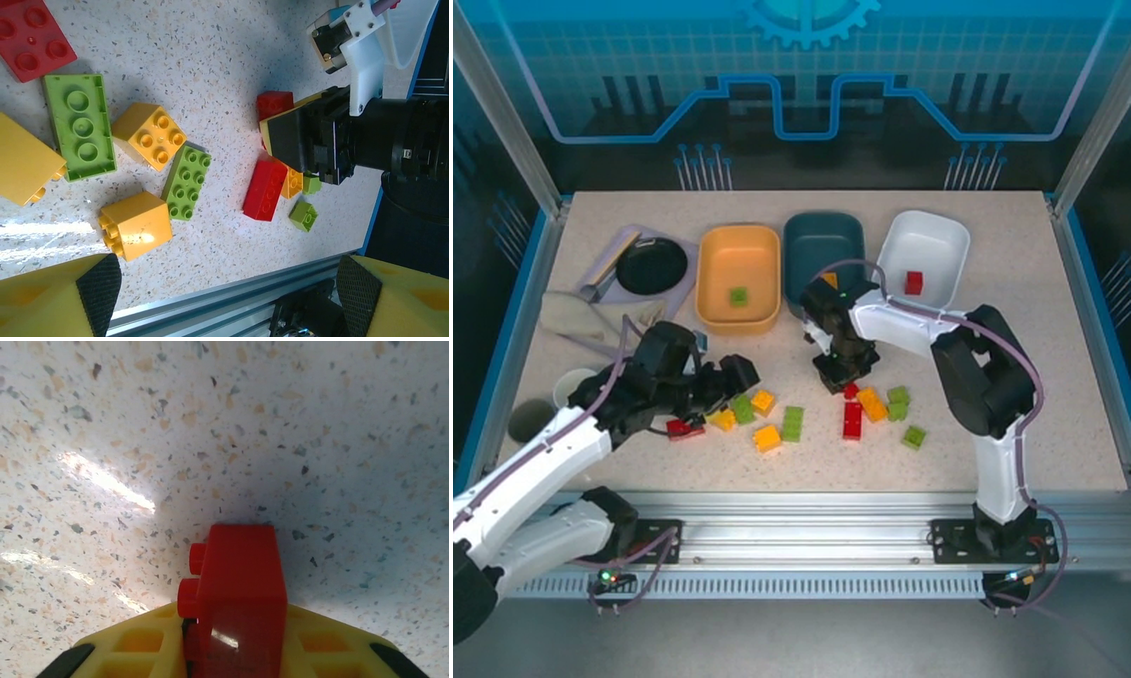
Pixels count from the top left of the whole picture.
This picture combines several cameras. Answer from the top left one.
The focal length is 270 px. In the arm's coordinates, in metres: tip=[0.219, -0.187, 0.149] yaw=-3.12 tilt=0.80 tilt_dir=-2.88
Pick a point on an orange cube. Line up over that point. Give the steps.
Orange cube: at (134, 224)
Going straight down, the gripper lands at: (94, 180)
Offset right in the image ≈ 0.015 m
Offset up in the image ≈ -0.031 m
Image right, in the arm's axes = (cos(yaw), sin(yaw)) = (cos(-3.12), sin(-3.12)) = (-1.000, -0.022)
Image up, in the arm's axes = (-sin(yaw), cos(yaw)) = (0.022, -1.000)
Move = offset right * image right + offset up * image up = 0.015 * (-1.000, -0.022) + (-0.031) * (0.022, -1.000) = (-0.016, 0.031) m
New position = tip + move = (0.219, -0.187) + (-0.016, 0.031) = (0.203, -0.156) m
Length of the move = sqrt((-0.016)^2 + 0.031^2) = 0.035 m
Lined up before moving (within 0.02 m)? 0.035 >= 0.02, so no
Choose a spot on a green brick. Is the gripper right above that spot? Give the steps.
Green brick: at (186, 183)
Going straight down, the gripper lands at: (94, 180)
Offset right in the image ≈ 0.075 m
Offset up in the image ≈ -0.022 m
Image right, in the arm's axes = (cos(yaw), sin(yaw)) = (cos(-3.12), sin(-3.12)) = (-1.000, -0.022)
Image up, in the arm's axes = (-sin(yaw), cos(yaw)) = (0.022, -1.000)
Move = offset right * image right + offset up * image up = 0.075 * (-1.000, -0.022) + (-0.022) * (0.022, -1.000) = (-0.075, 0.020) m
New position = tip + move = (0.219, -0.187) + (-0.075, 0.020) = (0.144, -0.167) m
Length of the move = sqrt((-0.075)^2 + 0.020^2) = 0.078 m
Lined up (within 0.02 m)? 0.078 >= 0.02, so no
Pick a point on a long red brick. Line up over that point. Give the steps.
Long red brick: at (266, 189)
Going straight down, the gripper lands at: (94, 180)
Offset right in the image ≈ 0.170 m
Offset up in the image ≈ -0.051 m
Image right, in the arm's axes = (cos(yaw), sin(yaw)) = (cos(-3.12), sin(-3.12)) = (-1.000, -0.022)
Image up, in the arm's axes = (-sin(yaw), cos(yaw)) = (0.022, -1.000)
Move = offset right * image right + offset up * image up = 0.170 * (-1.000, -0.022) + (-0.051) * (0.022, -1.000) = (-0.171, 0.047) m
New position = tip + move = (0.219, -0.187) + (-0.171, 0.047) = (0.048, -0.140) m
Length of the move = sqrt((-0.171)^2 + 0.047^2) = 0.177 m
Lined up before moving (within 0.02 m)? 0.177 >= 0.02, so no
